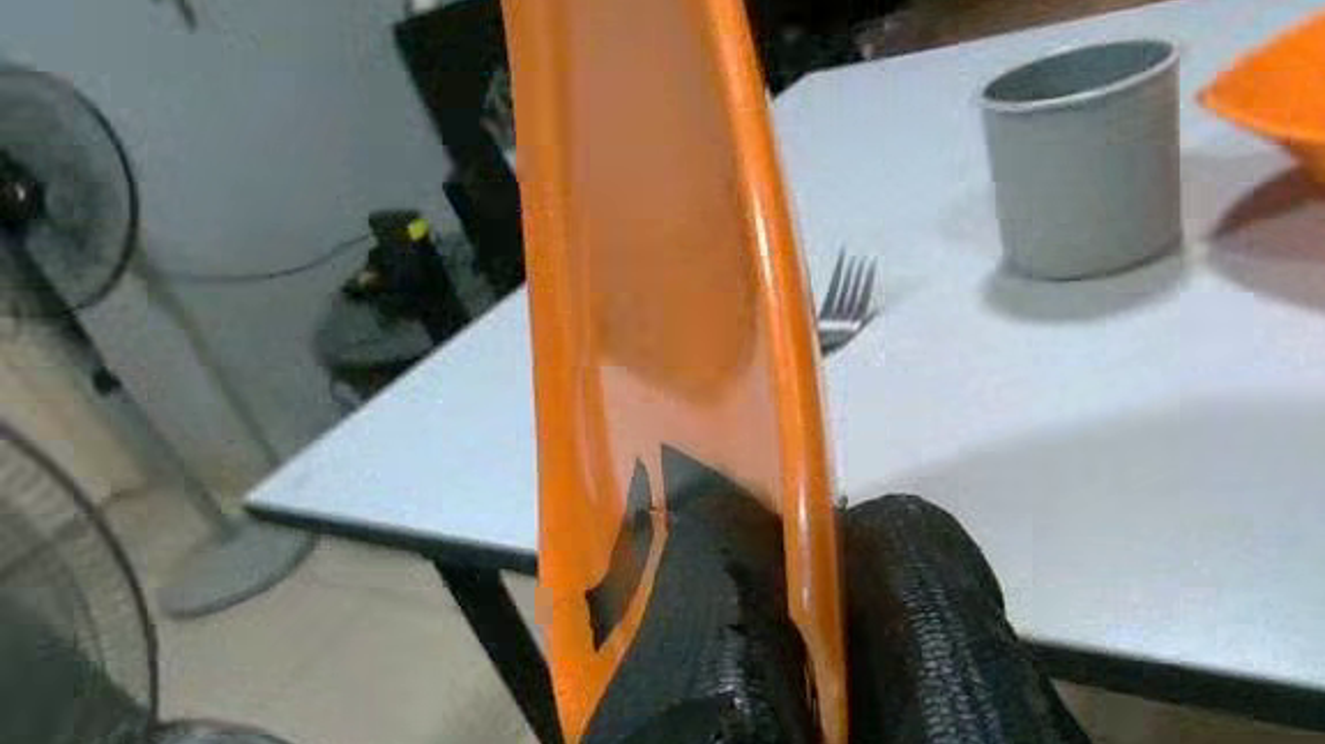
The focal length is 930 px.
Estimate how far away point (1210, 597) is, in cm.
26.1
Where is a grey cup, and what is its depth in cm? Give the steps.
Pixel: (1084, 155)
Edge pixels: (995, 177), (1179, 147)
Span in pixels = sqrt((1179 - 995)^2 + (177 - 147)^2) = 186 px
Actual span: about 7.7 cm
Distance from the camera = focal length * actual span / span in pixels = 930 * 7.7 / 186 = 38.5 cm
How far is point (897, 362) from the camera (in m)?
0.410
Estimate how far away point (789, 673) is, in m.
0.065
